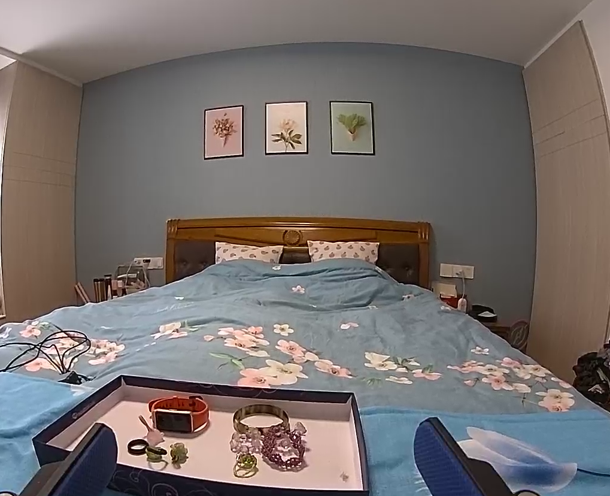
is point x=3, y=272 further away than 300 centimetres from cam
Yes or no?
No.

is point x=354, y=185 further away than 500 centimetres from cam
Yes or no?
No.

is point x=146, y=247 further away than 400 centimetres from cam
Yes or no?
No.

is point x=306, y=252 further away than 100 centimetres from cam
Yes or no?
Yes.

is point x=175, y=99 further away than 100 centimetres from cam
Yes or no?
Yes.

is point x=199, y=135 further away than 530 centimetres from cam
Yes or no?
No.

